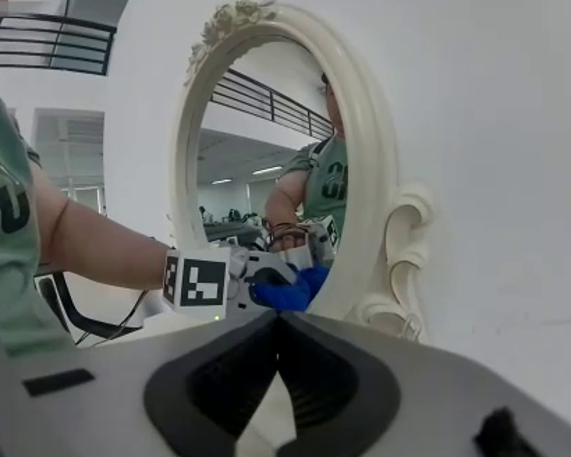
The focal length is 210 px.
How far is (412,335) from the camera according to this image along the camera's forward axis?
0.720 feet

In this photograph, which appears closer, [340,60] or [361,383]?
[361,383]

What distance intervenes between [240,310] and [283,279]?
0.251ft

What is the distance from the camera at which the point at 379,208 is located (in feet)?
0.705

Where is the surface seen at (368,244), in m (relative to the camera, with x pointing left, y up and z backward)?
(-0.093, -0.019, -0.229)

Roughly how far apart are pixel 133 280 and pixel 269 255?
0.209 m

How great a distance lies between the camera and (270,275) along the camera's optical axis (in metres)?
0.310

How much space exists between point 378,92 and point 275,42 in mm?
261

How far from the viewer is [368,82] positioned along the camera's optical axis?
195mm

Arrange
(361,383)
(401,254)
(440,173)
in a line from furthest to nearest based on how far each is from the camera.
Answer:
1. (401,254)
2. (440,173)
3. (361,383)

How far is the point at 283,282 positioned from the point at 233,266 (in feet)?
0.284

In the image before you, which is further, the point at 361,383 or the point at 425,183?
the point at 425,183

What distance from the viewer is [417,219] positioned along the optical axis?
0.651 feet

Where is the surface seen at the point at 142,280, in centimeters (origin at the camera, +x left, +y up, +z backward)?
(21.0, -8.2, -27.3)

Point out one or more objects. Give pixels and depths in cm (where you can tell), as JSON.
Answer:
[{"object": "mirror", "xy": [261, 174]}, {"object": "cloth", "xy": [290, 290], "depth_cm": 29.8}]

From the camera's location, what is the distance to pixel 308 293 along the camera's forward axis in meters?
0.311

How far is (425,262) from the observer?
0.667ft

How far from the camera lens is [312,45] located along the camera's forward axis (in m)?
0.220
